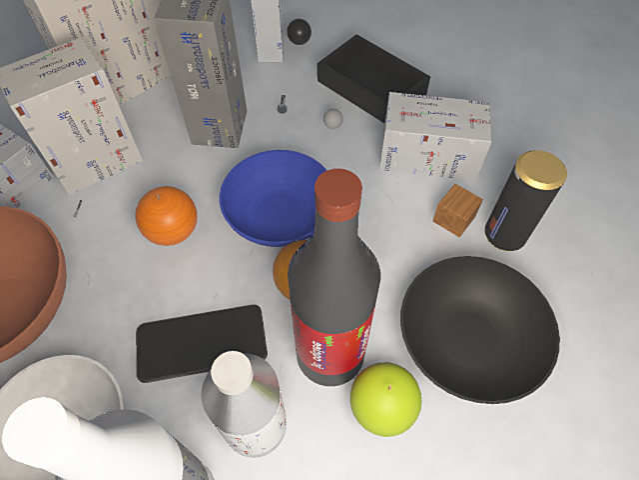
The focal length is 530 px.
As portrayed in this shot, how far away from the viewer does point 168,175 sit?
720 millimetres

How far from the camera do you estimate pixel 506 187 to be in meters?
0.59

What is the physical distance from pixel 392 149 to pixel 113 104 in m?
0.35

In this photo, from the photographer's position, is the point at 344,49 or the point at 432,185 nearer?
the point at 432,185

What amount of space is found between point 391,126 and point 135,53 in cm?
38.4

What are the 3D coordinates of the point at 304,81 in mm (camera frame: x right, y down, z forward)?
(-24, -245, 817)

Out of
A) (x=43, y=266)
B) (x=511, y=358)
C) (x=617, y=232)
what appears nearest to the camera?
(x=511, y=358)

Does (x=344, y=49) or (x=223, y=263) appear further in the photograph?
(x=344, y=49)

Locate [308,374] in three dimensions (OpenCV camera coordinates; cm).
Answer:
(-1.2, 14.2, 56.1)

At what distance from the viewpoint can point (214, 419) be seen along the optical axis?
0.43 m

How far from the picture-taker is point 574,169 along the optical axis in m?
0.72

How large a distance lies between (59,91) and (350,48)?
1.422 feet

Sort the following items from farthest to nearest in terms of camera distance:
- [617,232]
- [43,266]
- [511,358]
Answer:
[617,232]
[43,266]
[511,358]

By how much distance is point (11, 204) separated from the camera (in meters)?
0.68

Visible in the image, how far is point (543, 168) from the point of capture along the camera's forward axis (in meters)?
0.55

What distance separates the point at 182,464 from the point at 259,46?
629mm

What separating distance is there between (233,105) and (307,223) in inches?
7.27

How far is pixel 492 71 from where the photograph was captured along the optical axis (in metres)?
0.83

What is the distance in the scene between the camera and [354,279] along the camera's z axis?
394 mm

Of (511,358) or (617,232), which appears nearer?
(511,358)

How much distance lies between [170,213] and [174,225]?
0.048 feet

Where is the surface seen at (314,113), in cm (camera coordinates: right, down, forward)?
(-0.8, -18.7, 78.1)

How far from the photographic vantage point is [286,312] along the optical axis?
61.4 centimetres
